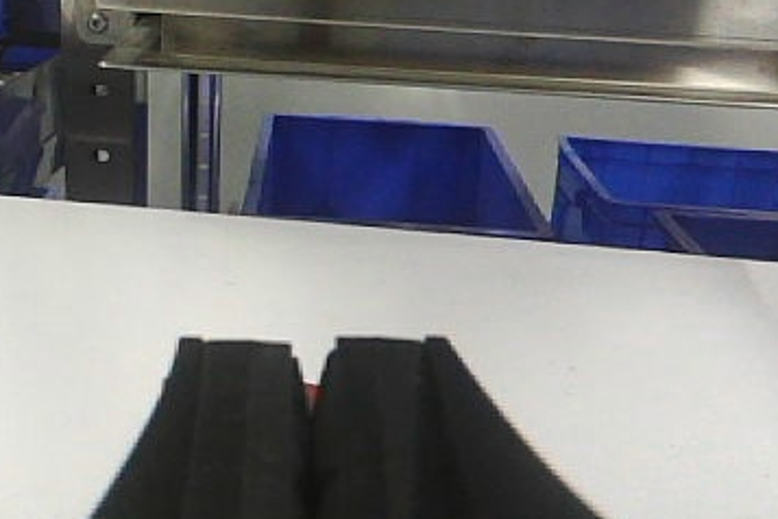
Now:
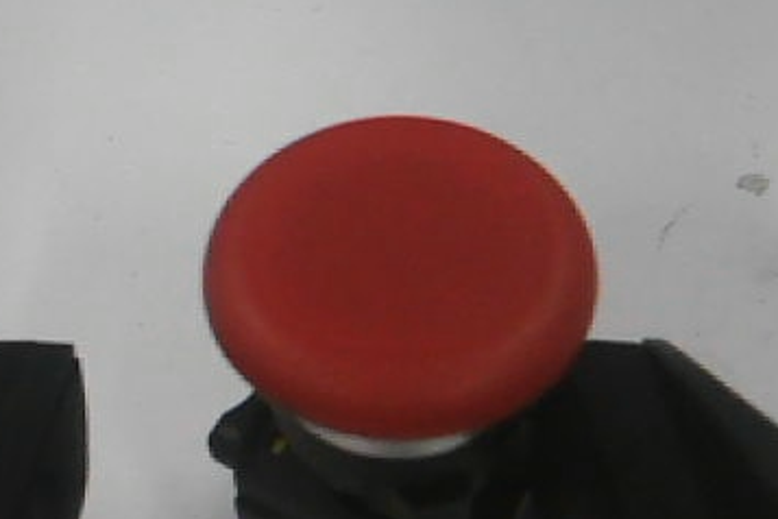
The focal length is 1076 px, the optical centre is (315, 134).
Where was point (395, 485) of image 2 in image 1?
on the gripper
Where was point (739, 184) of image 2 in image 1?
hidden
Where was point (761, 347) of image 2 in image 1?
hidden
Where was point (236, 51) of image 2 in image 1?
hidden
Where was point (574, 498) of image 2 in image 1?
on the gripper
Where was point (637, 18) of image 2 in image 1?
hidden
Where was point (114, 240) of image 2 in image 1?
[135, 431]
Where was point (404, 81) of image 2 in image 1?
hidden
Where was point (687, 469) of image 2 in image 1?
on the gripper
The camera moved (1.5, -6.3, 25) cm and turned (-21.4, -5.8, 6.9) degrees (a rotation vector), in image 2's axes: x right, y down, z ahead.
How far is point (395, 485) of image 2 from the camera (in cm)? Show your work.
Same point in image 1: it moves with the camera, so can't triangulate
Depth by eye ~ 9.8 cm
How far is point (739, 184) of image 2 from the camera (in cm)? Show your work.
Same point in image 1: hidden, so can't triangulate
Depth by eye ~ 20.1 cm
